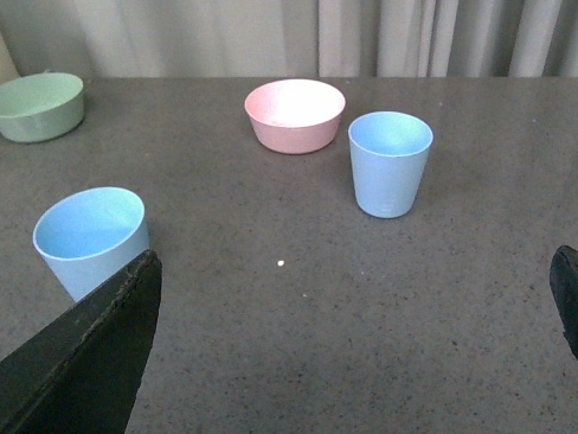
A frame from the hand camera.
| measured depth of the blue cup at (390, 142) | 47.8 centimetres |
| the blue cup at (390, 142) width (real) | 6.5 centimetres |
| length of the blue cup at (390, 142) | 10.4 centimetres |
